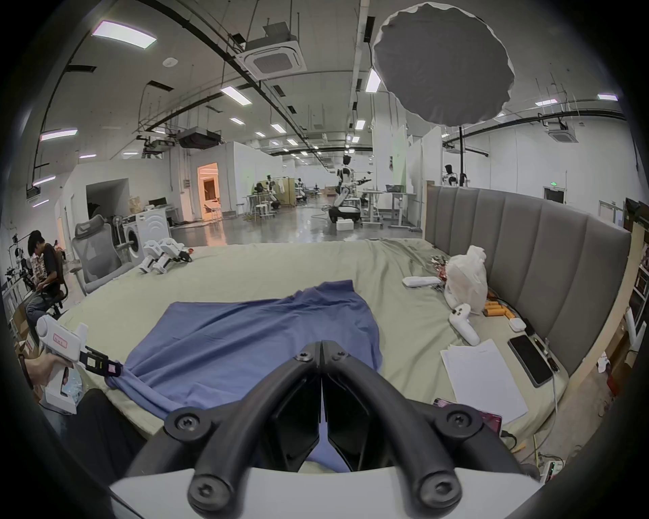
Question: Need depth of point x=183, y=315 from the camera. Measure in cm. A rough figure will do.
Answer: 48 centimetres

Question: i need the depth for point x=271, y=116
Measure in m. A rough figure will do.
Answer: 5.80 metres

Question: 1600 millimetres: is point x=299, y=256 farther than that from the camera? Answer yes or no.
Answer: No

